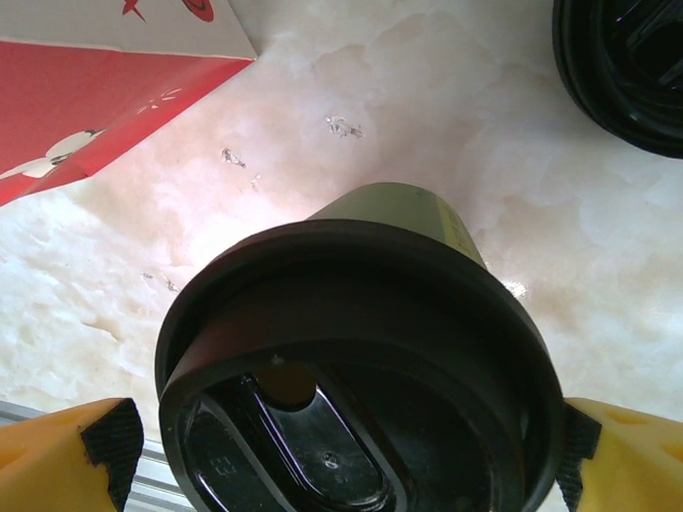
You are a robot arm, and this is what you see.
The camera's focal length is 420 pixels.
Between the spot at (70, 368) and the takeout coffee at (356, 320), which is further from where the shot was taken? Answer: The spot at (70, 368).
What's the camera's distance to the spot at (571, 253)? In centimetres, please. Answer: 17.2 cm.
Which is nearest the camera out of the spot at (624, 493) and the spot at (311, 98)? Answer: The spot at (624, 493).
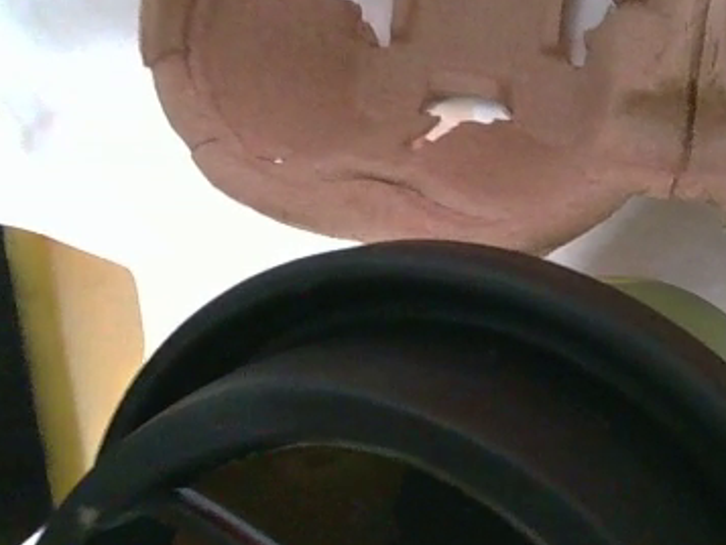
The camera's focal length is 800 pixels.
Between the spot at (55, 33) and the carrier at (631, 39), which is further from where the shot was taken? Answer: The spot at (55, 33).
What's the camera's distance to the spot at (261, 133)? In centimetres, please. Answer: 17.1 cm.
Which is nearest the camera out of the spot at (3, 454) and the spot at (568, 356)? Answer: The spot at (568, 356).
